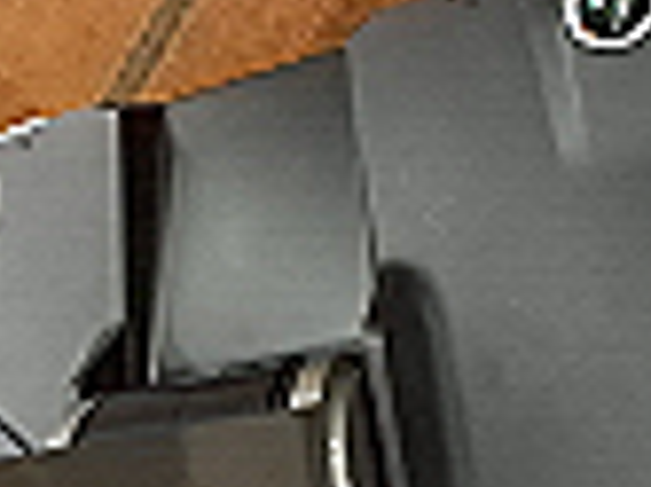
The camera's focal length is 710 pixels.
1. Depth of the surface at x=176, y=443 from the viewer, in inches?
Estimated at 10.2 inches.
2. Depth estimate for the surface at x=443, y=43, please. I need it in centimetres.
It's roughly 46.3 centimetres from the lens.
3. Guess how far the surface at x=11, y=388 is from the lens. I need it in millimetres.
Roughly 549 millimetres.
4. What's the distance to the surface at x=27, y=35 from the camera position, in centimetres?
96.0 centimetres.
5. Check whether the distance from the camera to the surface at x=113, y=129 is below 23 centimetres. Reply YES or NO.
NO
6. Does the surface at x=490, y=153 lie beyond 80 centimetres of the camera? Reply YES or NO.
NO
